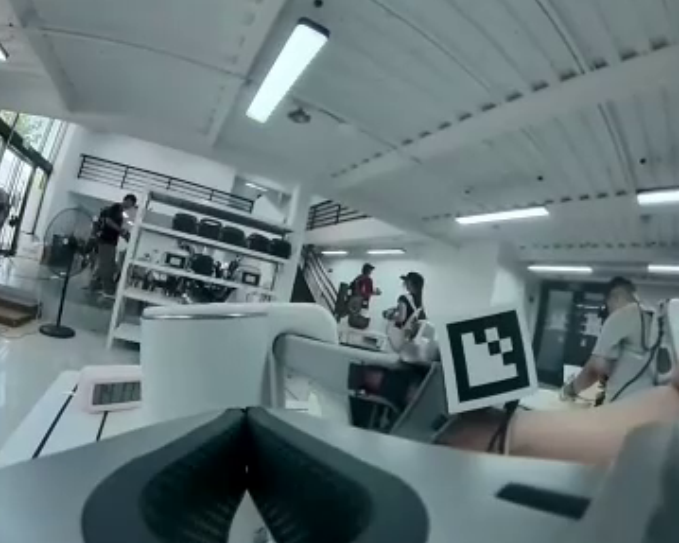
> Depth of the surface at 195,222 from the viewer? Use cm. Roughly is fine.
About 280 cm.
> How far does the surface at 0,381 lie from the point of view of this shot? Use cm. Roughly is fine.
Looks like 93 cm.
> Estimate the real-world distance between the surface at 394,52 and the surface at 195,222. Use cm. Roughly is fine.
About 245 cm.
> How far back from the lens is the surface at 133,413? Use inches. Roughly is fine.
Approximately 15 in.
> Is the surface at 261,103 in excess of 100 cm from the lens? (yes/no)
Yes
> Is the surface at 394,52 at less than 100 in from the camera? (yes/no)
Yes
